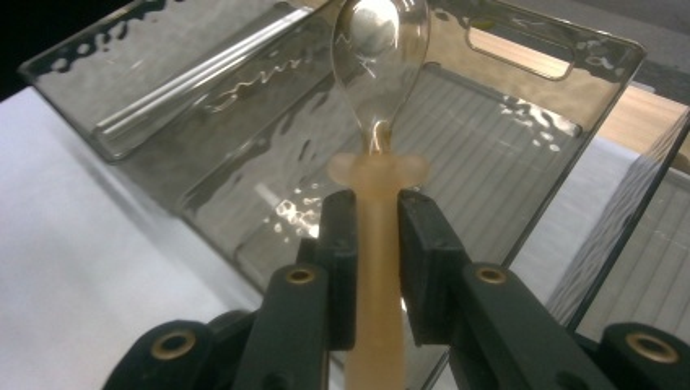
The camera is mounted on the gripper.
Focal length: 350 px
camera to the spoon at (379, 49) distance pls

Its depth is about 9.2cm.

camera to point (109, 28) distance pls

Its depth is about 30.1cm.

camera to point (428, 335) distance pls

Its depth is about 7.5cm.

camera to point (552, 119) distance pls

Its depth is about 28.7cm.

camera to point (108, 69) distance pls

Its depth is about 31.5cm.

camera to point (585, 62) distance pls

Its depth is about 24.6cm.

